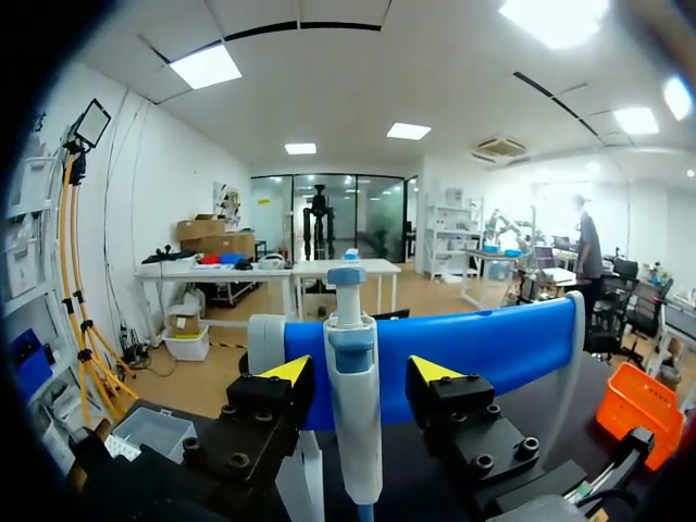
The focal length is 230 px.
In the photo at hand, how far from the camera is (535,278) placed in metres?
1.475

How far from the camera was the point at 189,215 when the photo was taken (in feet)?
8.596

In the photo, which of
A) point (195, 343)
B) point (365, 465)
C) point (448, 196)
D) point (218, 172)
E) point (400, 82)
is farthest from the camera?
point (448, 196)

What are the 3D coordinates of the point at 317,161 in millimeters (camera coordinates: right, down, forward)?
(-1030, -2683, 5062)

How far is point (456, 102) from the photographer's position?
2030mm

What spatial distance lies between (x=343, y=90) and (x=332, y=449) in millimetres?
2941

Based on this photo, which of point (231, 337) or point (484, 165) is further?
point (484, 165)

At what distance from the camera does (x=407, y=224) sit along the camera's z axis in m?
5.883

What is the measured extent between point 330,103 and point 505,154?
325.4 centimetres

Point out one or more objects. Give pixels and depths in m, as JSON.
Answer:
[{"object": "smooth white-and-blue pipette", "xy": [353, 425], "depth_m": 0.092}]

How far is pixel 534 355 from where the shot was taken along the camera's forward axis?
14.3cm

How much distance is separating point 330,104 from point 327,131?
3.048 feet

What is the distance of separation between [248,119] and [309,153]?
2114 millimetres

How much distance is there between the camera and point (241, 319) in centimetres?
242.4

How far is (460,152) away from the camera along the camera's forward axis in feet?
12.596

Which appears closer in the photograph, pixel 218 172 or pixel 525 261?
pixel 525 261

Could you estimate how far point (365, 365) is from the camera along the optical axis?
0.308ft

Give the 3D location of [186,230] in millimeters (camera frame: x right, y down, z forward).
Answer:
(-2150, -529, 2245)
